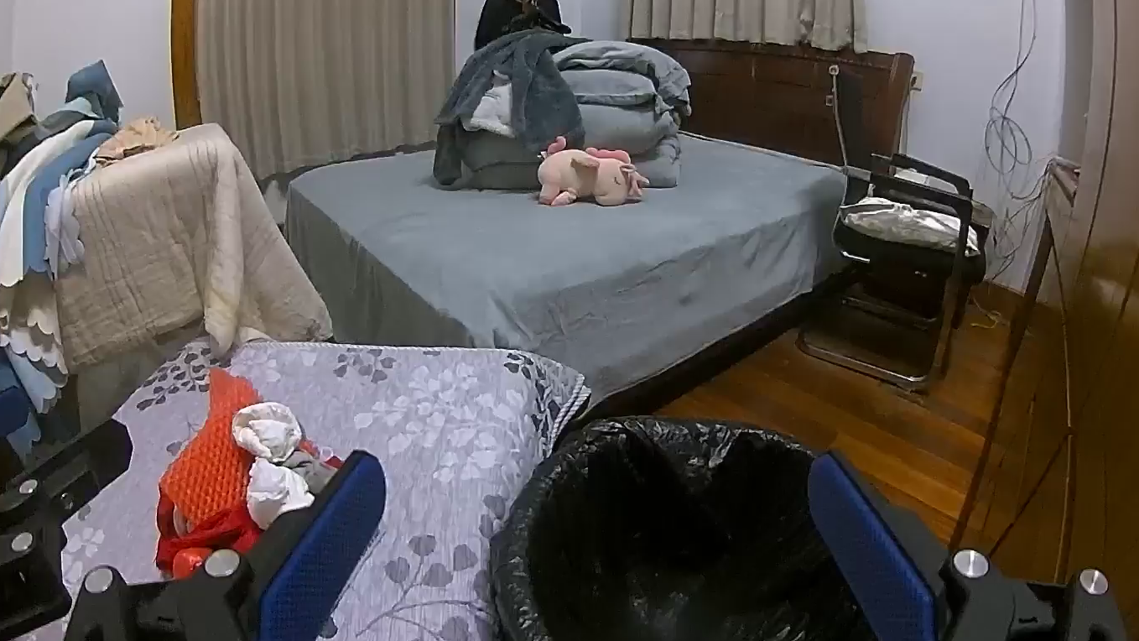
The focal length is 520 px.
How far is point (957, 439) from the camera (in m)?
1.165
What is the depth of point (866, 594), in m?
0.085
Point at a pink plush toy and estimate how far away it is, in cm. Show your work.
Position in the image: (569, 174)
Edges: (538, 170), (636, 172)
Span in the image = sqrt((636 - 538)**2 + (172 - 170)**2) = 98 px
Real span ~ 27.7 cm
Distance from the camera = focal length * real span / span in the image = 520 * 27.7 / 98 = 147.0 cm
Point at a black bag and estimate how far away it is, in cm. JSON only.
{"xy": [680, 617], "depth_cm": 45.5}
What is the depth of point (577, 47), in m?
1.544
